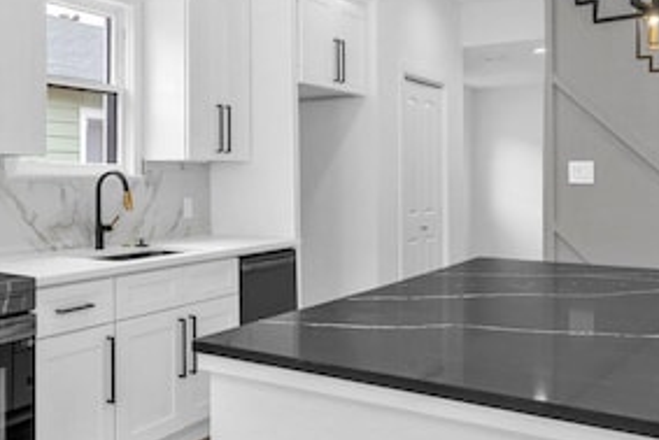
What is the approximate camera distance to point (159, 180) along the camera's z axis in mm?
4105

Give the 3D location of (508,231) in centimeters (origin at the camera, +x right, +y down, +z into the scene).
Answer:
(218, 12, 1051)

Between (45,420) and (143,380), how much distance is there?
0.54 m

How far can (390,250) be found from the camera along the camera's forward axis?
5.37m

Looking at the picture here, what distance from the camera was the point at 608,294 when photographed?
8.16 ft

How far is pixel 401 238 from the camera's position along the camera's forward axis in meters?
5.57

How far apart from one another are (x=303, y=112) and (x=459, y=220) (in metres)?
1.86

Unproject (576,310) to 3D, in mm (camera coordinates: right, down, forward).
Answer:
(616, 227, 2194)

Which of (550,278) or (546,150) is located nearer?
(550,278)

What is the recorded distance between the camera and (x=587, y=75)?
15.6ft

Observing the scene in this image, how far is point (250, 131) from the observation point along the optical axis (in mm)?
4417

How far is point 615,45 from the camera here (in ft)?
15.4

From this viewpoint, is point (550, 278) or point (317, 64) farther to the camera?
point (317, 64)

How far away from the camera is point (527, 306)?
2.23 m

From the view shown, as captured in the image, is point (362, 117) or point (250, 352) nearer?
point (250, 352)

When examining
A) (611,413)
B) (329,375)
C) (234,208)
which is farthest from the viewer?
(234,208)

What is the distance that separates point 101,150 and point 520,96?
24.6 feet

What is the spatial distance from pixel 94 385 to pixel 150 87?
1.64 meters

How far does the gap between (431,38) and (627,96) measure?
1.86m

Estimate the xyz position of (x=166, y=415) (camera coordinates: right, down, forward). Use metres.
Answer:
(-0.71, 0.84, 3.35)

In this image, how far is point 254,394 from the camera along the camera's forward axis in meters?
1.72

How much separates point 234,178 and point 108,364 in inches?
67.7

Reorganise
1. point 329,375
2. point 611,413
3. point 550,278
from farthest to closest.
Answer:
1. point 550,278
2. point 329,375
3. point 611,413
